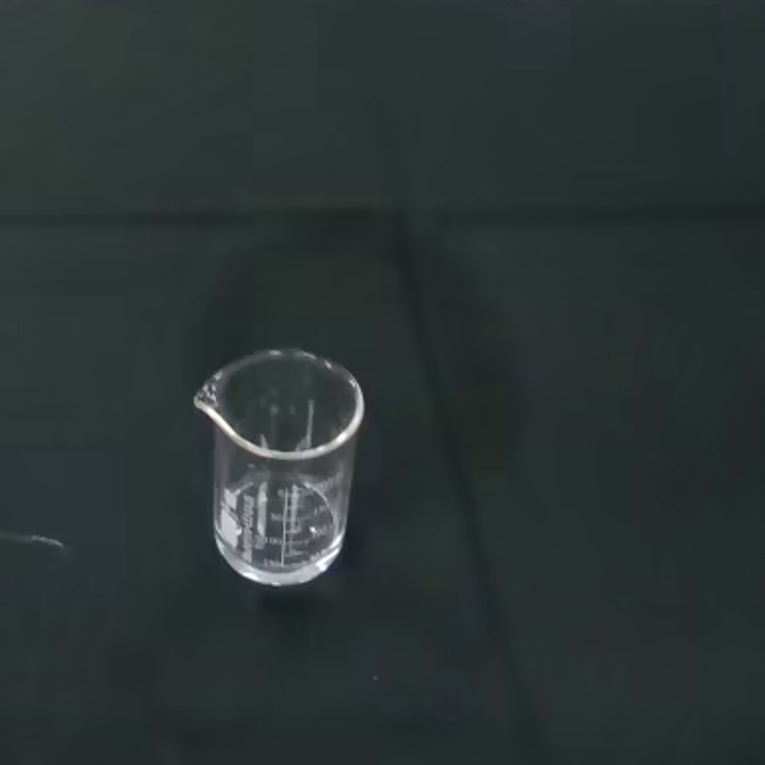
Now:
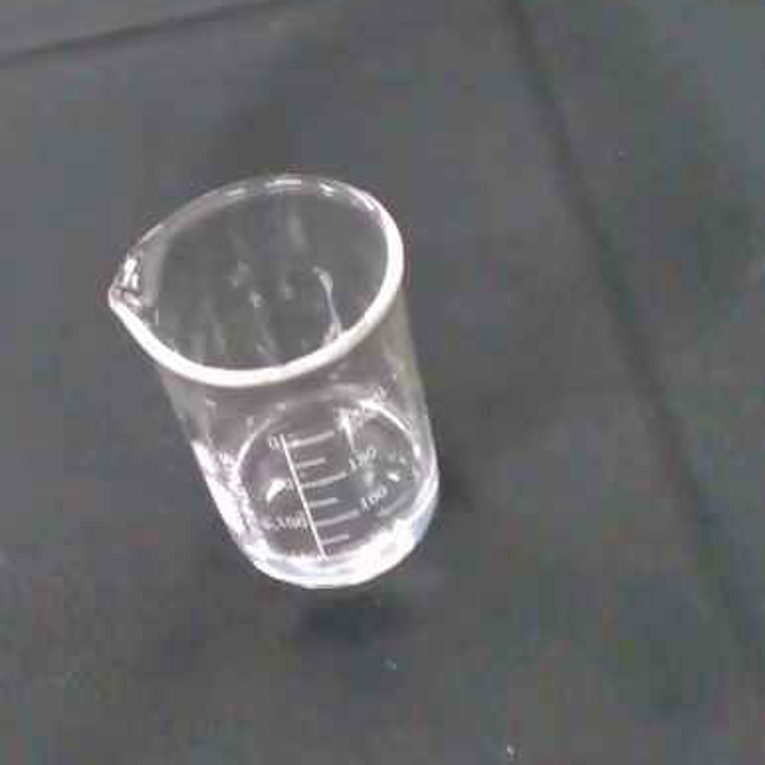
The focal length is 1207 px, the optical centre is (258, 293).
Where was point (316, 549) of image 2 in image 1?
[280, 560]
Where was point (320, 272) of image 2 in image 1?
[309, 404]
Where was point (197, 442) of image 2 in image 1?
[231, 488]
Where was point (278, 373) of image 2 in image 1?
[298, 454]
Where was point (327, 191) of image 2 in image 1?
[328, 365]
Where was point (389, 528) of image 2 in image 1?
[320, 554]
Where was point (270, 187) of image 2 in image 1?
[293, 354]
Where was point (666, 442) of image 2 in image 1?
[472, 530]
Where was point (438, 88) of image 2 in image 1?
[354, 296]
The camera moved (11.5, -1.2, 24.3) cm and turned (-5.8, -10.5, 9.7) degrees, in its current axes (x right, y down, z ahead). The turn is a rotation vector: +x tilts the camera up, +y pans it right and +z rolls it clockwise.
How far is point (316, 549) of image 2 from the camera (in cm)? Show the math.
Match in image 1: (280, 560)
Lens distortion: small
Corrected for the turn = (280, 560) rotated by (5.8, 10.5, -9.7) degrees = (537, 413)
Disparity in x = 537 - 316 = 221 px
Pixels from centre = 537 - 258 = 279 px
Depth = (focal length * move right - pixels from centre * move ahead) / disparity = (1207 * 11.5 - 279 * 24.3) / 221 = (13880.5 - 6779.7) / 221 = 7100.8 / 221 = 32.1 cm
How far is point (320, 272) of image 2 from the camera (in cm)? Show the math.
Match in image 1: (309, 404)
Lens distortion: small
Corrected for the turn = (309, 404) rotated by (5.8, 10.5, -9.7) degrees = (542, 254)
Disparity in x = 542 - 320 = 222 px
Pixels from centre = 542 - 258 = 284 px
Depth = (focal length * move right - pixels from centre * move ahead) / disparity = (1207 * 11.5 - 284 * 24.3) / 222 = (13880.5 - 6901.2) / 222 = 6979.3 / 222 = 31.4 cm
